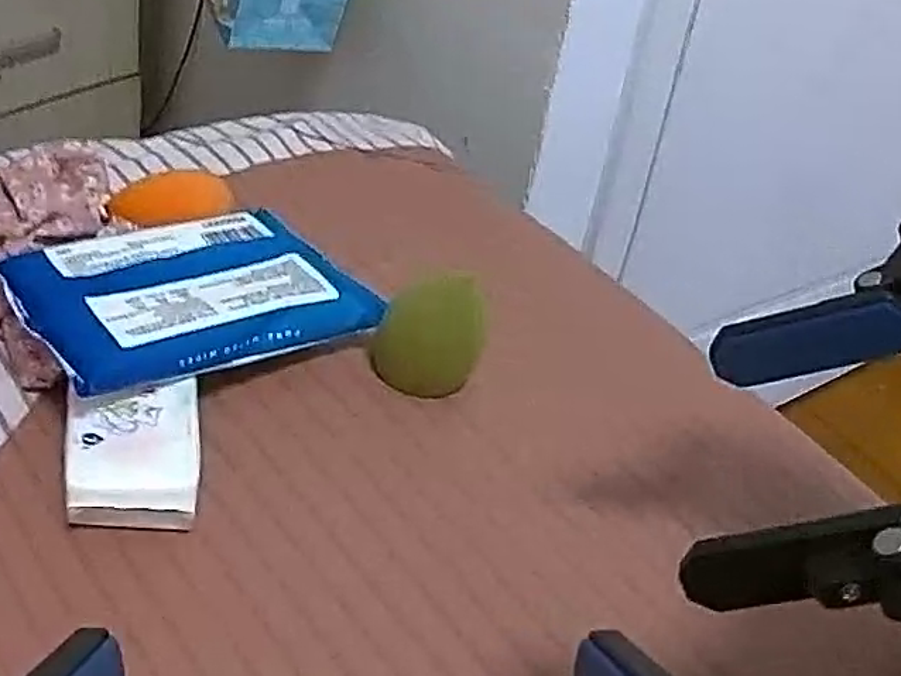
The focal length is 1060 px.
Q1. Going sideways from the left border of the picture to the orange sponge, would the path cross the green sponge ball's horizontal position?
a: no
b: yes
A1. a: no

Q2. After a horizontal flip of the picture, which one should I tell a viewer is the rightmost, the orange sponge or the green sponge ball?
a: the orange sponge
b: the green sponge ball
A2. a: the orange sponge

